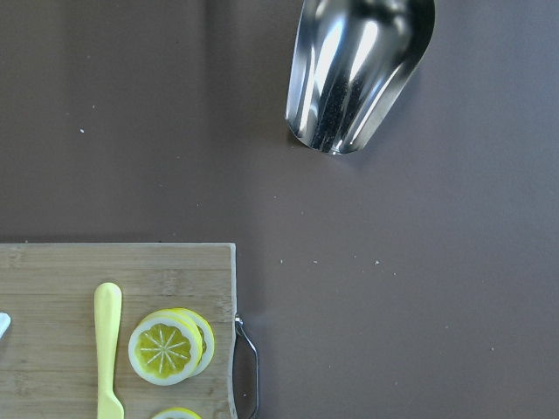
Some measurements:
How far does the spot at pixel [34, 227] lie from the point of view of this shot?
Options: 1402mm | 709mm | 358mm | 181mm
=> 358mm
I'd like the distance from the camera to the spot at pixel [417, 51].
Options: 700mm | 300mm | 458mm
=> 300mm
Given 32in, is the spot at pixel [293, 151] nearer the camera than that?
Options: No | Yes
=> Yes
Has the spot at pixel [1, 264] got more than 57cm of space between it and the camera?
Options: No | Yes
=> No
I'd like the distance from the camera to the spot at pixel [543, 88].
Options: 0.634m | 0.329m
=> 0.329m
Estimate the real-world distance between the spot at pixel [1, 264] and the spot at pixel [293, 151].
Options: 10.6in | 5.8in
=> 10.6in
